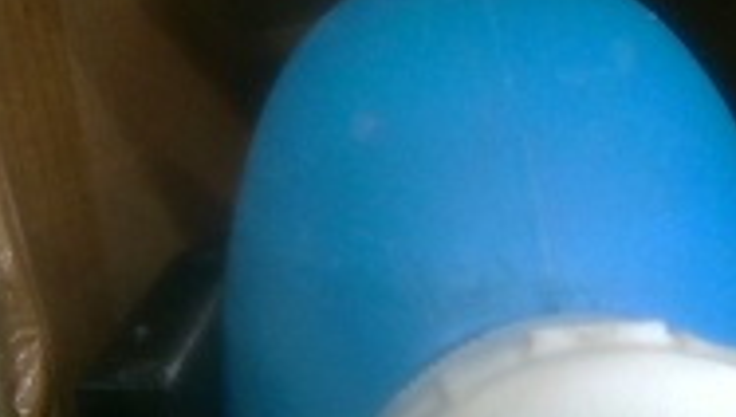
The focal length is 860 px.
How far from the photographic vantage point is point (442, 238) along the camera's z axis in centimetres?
7.4

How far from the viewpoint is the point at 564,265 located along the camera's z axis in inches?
2.81

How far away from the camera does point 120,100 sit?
0.117 meters

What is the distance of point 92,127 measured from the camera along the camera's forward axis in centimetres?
11.1

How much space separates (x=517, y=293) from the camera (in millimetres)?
70
